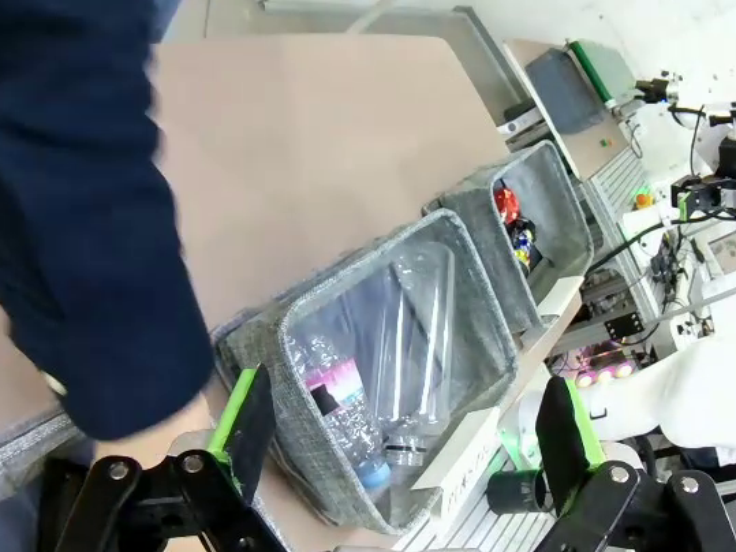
> What is the true 3D distance from point [406, 275] to point [279, 325]? Answer in centimetres. Just the number.
26.4
> Is it more than 70 cm from the camera to point [426, 271]?
nope
> Does point [279, 325] lie farther from the camera than point [101, 515]?
yep
> Ranking point [697, 485] and point [314, 421] by distance from the camera, which comes out farther?
point [314, 421]
> distance from camera to point [406, 275]? Answer in centimetres. Just the number.
57.1
> How far off is point [216, 517] from whoever took this picture? Answer in centimetres. Just the number.
8.3
